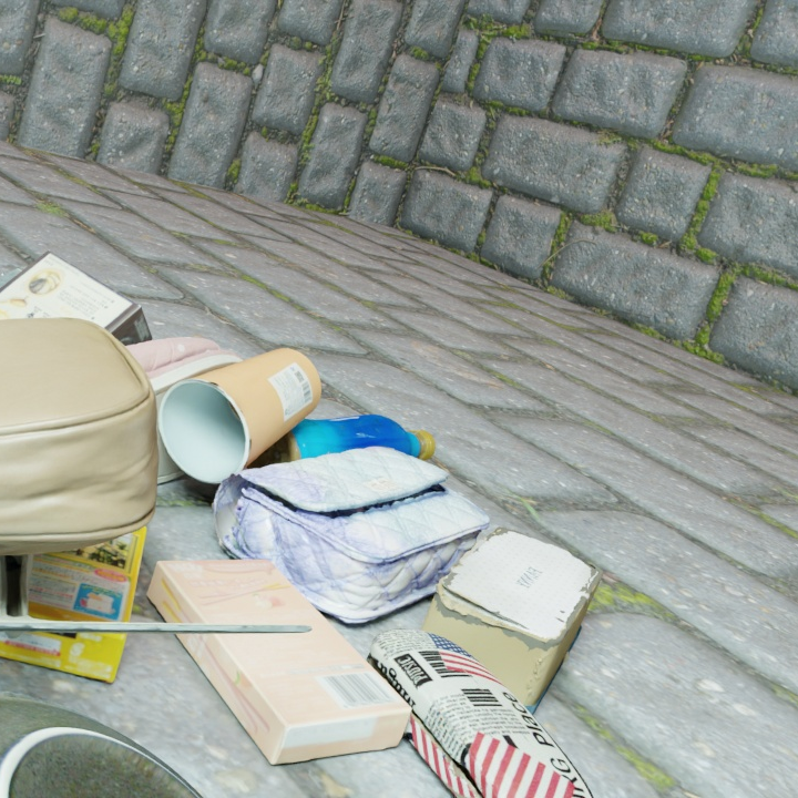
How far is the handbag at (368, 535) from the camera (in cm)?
73.7
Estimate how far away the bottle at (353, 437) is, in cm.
89.8
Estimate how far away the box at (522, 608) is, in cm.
68.1
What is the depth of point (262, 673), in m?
0.56
